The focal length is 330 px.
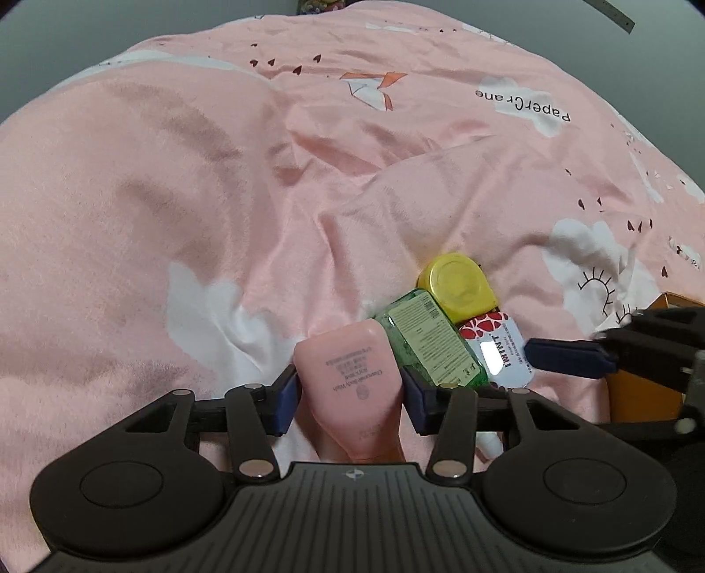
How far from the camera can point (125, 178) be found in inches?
4.16

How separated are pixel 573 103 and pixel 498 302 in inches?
18.99

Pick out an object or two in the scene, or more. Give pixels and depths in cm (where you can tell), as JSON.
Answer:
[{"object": "red-and-white packet", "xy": [498, 347], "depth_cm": 20.9}, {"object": "yellow tape measure", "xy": [458, 286], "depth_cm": 22.2}, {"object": "green bottle", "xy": [432, 343], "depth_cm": 17.8}, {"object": "orange box", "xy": [643, 396]}, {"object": "pink duvet", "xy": [185, 211], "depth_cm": 13.9}]

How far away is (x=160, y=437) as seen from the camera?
2.50 inches

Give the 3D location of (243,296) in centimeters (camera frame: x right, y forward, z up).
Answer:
(-6.3, 18.1, -0.2)

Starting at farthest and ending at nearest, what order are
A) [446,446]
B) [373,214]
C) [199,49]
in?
[199,49] > [373,214] > [446,446]

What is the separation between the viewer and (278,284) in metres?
0.19

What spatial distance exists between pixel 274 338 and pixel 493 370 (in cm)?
14.0

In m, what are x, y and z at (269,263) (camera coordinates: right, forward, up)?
(-0.052, 0.198, 0.019)

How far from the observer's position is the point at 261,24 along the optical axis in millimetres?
411

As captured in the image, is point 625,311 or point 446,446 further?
point 625,311

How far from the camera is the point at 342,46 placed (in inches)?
16.02

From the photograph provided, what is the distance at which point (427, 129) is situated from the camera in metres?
0.29

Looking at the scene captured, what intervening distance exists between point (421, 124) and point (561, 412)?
298mm

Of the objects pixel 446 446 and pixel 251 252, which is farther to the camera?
pixel 251 252

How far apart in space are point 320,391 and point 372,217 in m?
0.14

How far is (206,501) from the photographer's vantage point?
0.155 ft

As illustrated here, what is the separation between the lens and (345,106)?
289mm
